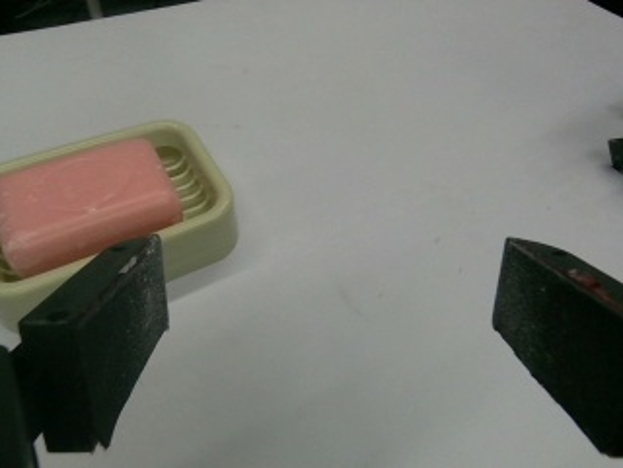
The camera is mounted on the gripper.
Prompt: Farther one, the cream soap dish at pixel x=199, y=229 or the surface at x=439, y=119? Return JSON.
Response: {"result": "surface at x=439, y=119"}

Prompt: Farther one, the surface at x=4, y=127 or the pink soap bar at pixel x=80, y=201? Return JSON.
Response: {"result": "surface at x=4, y=127"}

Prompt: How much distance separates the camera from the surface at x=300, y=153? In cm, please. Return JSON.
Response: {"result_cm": 28.5}

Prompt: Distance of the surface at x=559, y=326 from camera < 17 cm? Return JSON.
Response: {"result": true}

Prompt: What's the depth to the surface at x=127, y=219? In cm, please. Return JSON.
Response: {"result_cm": 18.7}

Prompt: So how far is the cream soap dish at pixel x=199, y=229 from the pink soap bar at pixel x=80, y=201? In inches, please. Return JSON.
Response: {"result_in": 2.1}

